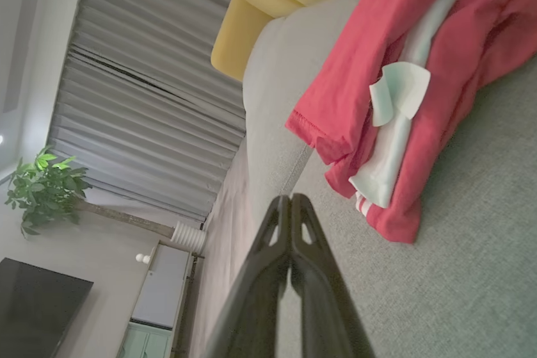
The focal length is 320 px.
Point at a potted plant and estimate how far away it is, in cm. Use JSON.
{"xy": [43, 187], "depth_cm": 290.9}
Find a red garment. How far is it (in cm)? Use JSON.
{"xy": [454, 32], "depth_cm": 15.4}
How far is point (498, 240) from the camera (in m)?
0.141
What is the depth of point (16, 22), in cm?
277.3
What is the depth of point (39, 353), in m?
2.046
